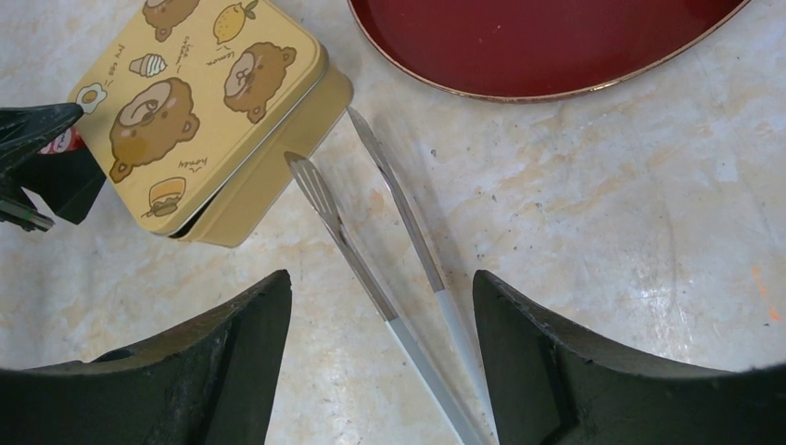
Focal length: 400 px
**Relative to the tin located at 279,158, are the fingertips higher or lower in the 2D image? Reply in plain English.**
In the 2D image, the fingertips appear lower than the tin located at 279,158.

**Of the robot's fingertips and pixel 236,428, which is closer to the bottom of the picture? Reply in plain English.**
Pixel 236,428 is nearer the bottom of the picture than the robot's fingertips.

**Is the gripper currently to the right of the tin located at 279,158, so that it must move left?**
Yes

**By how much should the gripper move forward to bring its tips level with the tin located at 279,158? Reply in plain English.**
Approx. 15.5 centimetres.

